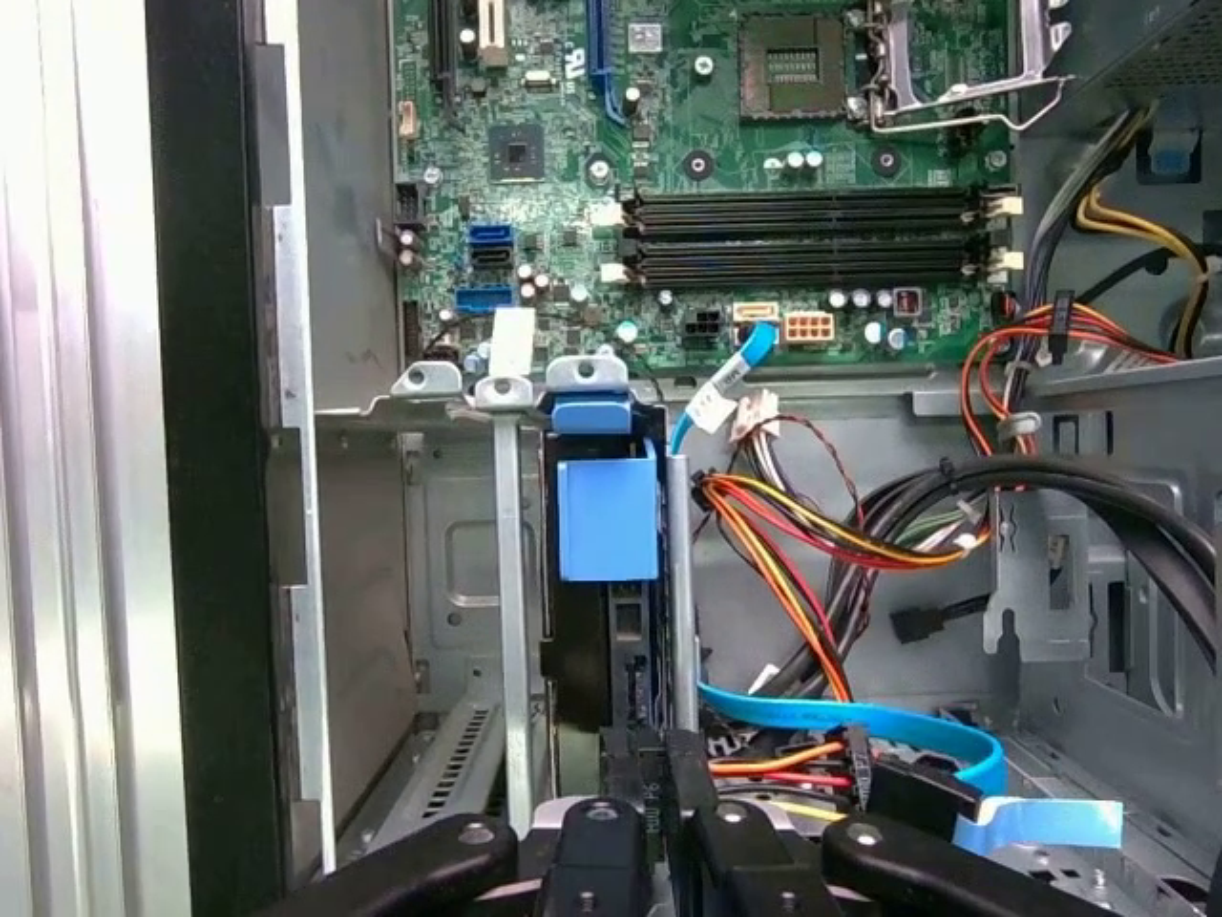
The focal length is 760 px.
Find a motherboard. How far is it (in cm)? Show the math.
Pixel: (659, 172)
Edges: (396, 187), (1007, 187)
Size in the image = 1007 − 396 = 611 px
Actual size ≈ 23.7 cm
Distance from the camera = focal length × actual size ÷ size in the image = 760 × 23.7 ÷ 611 = 29.5 cm
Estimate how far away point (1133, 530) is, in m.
0.219
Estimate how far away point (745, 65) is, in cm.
29.7
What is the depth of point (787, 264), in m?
0.294
